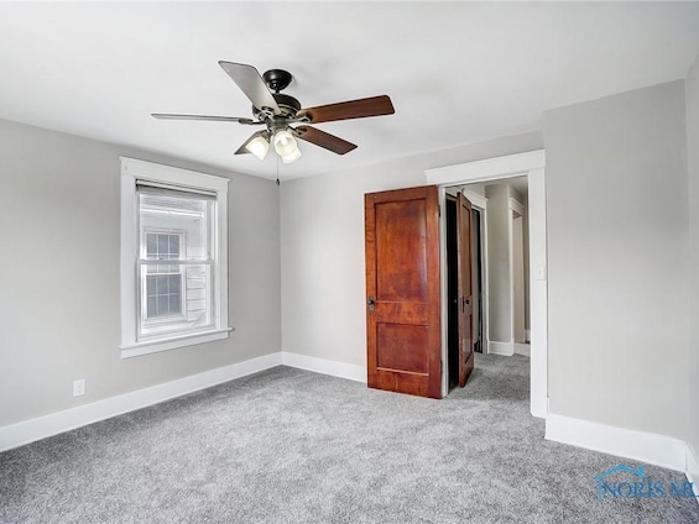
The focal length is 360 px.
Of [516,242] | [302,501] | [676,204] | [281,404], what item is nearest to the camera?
[302,501]

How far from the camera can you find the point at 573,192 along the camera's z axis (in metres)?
2.65

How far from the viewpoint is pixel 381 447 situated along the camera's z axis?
2570 millimetres

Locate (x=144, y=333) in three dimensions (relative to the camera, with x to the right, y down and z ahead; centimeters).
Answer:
(-199, 69, 342)

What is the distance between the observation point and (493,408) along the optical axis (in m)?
3.30

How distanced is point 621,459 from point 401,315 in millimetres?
1908

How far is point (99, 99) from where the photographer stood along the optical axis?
2.34 meters

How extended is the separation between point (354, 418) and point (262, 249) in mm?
2398

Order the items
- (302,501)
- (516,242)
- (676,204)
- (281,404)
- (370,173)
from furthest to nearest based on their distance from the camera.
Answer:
(516,242), (370,173), (281,404), (676,204), (302,501)

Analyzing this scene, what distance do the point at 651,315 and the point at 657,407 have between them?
578 mm

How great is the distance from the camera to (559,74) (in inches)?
87.9

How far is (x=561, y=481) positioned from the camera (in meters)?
2.20

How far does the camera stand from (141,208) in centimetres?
342

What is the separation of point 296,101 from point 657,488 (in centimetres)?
298

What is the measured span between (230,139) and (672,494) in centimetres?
381

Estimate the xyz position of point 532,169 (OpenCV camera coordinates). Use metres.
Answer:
(1.52, -0.77, 3.12)

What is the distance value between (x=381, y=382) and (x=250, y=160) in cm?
270

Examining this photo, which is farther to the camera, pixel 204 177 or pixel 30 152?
pixel 204 177

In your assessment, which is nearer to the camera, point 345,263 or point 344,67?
point 344,67

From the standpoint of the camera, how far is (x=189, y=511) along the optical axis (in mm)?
1893

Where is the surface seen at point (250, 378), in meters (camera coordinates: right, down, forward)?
(-1.14, 1.34, 4.13)

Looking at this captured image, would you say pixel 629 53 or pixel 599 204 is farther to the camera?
pixel 599 204

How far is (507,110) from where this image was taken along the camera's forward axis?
273 centimetres
